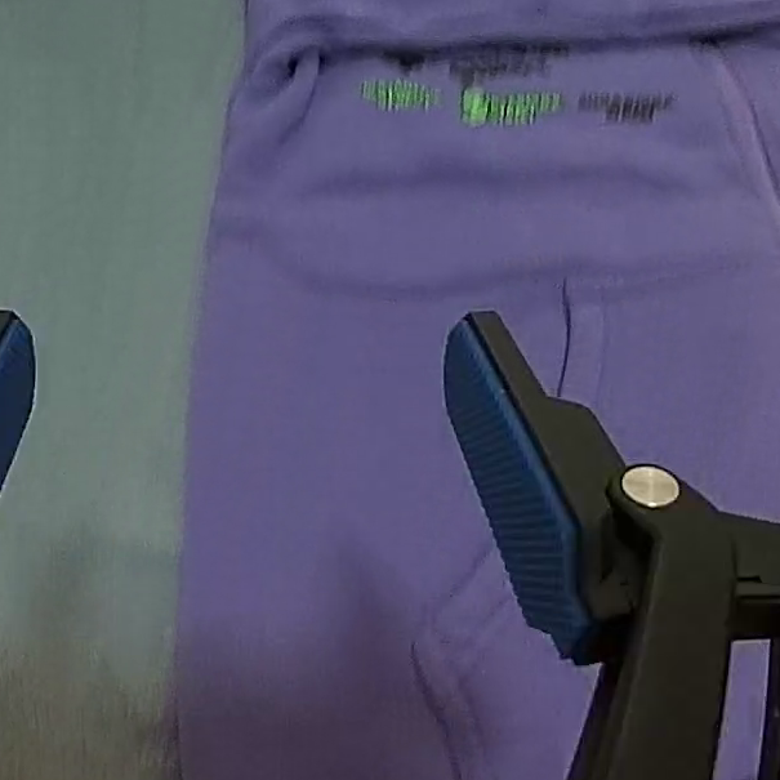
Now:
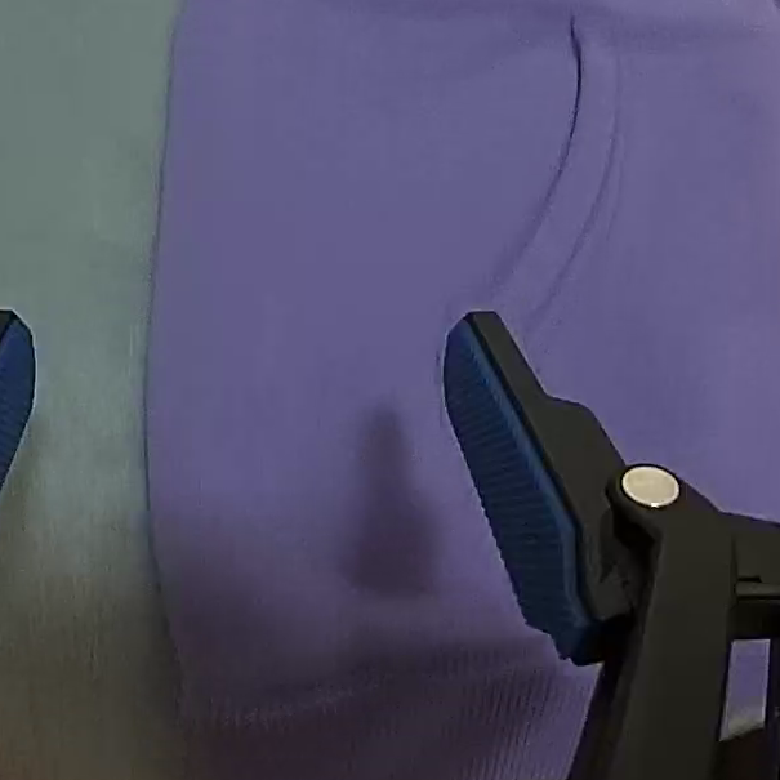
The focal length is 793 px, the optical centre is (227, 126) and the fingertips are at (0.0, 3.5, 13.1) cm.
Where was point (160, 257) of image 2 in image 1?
[185, 564]
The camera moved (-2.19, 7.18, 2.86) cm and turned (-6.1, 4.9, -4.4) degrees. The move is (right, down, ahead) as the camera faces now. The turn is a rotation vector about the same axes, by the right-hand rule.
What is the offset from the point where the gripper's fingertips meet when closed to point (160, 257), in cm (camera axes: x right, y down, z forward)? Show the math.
Match in image 1: (185, 564)
Lens distortion: too large to triangulate
Depth ~ 18.5 cm
Right of the camera = (x - centre x) * depth / focal length = (160 - 227) * 18.5 / 793 = -1.6 cm
Down from the camera = (y - centre y) * depth / focal length = (257 - 126) * 18.5 / 793 = 3.1 cm
Offset = (right, down, depth) - fingertips = (-1.6, 3.1, 18.5) - (0.0, 3.5, 13.1) = (-1.6, -0.4, 5.4) cm
Between the fingers? no
